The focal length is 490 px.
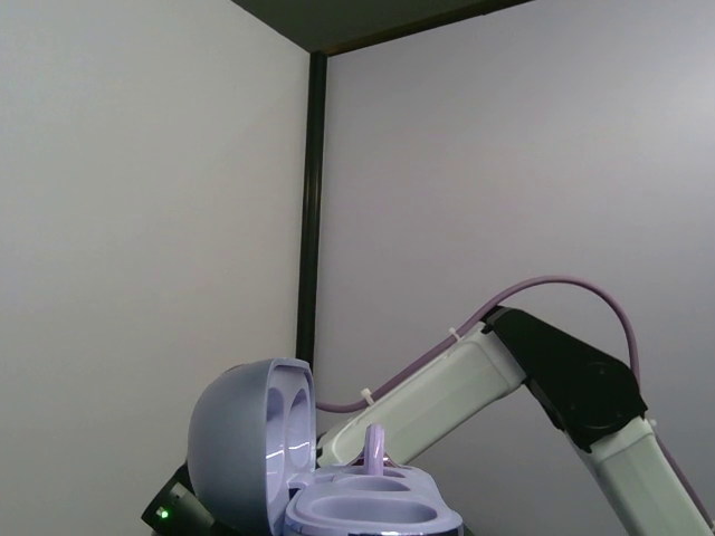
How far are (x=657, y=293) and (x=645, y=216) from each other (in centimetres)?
11.8

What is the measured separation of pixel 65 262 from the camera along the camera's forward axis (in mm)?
679

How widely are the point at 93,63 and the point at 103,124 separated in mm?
84

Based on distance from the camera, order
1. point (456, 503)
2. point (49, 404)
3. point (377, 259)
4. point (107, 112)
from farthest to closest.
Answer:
point (377, 259)
point (456, 503)
point (107, 112)
point (49, 404)

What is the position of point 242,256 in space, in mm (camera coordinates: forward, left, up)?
(950, 222, 23)

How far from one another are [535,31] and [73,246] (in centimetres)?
81.5

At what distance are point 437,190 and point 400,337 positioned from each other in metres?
0.298

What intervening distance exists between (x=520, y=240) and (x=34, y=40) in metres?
0.768

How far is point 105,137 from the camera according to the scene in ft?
2.351

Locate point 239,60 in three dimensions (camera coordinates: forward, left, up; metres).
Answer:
(0.918, 0.221, 0.389)

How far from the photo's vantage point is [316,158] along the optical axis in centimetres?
108.1

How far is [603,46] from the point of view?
2.521 feet

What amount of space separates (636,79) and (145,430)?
0.954m

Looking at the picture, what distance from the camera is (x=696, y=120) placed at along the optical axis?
0.693 metres

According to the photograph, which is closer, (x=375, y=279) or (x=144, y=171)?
(x=144, y=171)

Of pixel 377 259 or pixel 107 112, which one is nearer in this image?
pixel 107 112

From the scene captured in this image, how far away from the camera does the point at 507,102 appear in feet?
2.808

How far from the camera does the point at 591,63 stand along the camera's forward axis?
30.67 inches

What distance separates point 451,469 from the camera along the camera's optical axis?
88.8 cm

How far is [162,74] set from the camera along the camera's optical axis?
0.788 m

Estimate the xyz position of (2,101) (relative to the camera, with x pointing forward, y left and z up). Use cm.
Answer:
(60.9, 44.0, 20.7)

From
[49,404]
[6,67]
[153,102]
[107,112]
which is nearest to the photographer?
[6,67]

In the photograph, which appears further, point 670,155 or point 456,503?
point 456,503
